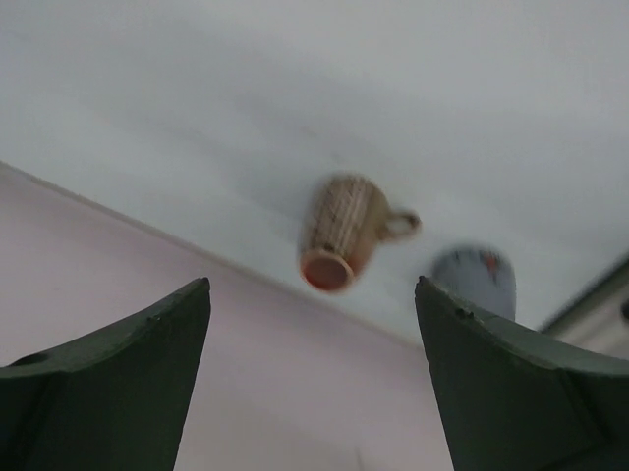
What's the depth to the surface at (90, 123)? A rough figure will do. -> About 37 cm
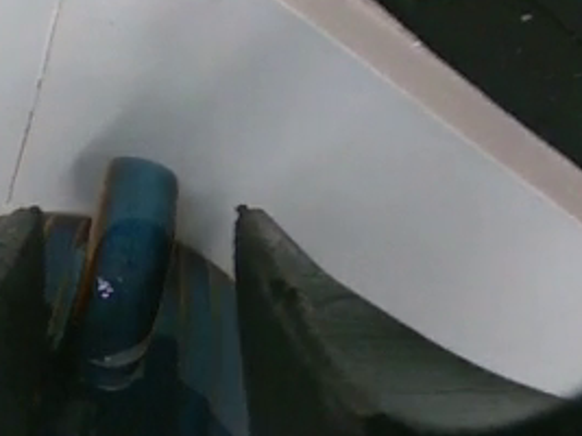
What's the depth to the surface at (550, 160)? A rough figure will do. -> About 16 cm
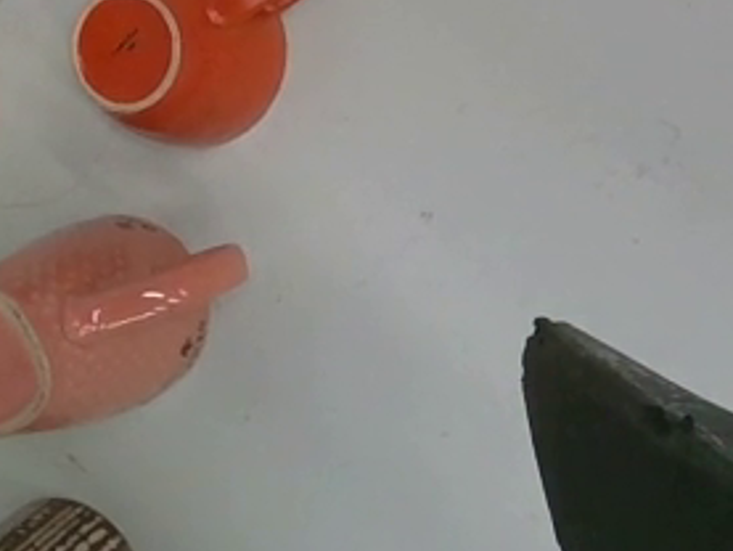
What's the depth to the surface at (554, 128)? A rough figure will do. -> About 33 cm
